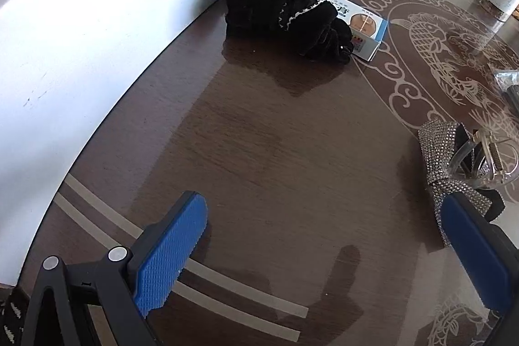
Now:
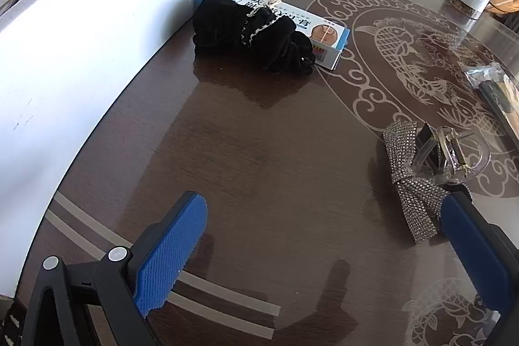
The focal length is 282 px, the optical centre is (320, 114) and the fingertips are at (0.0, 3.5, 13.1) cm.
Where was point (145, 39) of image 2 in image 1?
[173, 15]
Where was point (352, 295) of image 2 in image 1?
[381, 298]
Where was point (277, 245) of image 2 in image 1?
[308, 243]
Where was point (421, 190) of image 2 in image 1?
[455, 193]
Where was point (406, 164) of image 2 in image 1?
[443, 165]
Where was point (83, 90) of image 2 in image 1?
[109, 64]
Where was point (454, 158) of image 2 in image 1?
[493, 163]
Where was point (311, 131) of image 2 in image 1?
[347, 124]
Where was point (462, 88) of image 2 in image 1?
[491, 90]
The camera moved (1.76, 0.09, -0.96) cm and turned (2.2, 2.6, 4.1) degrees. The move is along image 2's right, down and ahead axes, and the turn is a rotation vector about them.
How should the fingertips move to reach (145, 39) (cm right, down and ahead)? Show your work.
In image 1: (173, 15)
Lens distortion: too large to triangulate
Estimated depth ≈ 18.8 cm
Right of the camera ≈ -14.0 cm
Down from the camera ≈ -6.0 cm
From the fingertips = (right, down, depth) - fingertips = (-14.0, -6.0, 18.8) - (0.0, 3.5, 13.1) = (-14.0, -9.5, 5.7) cm
Is that point where the fingertips would close? no
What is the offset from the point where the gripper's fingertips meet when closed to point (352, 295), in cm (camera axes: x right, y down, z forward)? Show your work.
In image 1: (381, 298)
Lens distortion: too large to triangulate
Estimated depth ≈ 14.3 cm
Right of the camera ≈ 1.9 cm
Down from the camera ≈ 10.8 cm
From the fingertips = (right, down, depth) - fingertips = (1.9, 10.8, 14.3) - (0.0, 3.5, 13.1) = (1.9, 7.3, 1.2) cm
Is that point where the fingertips would close? no
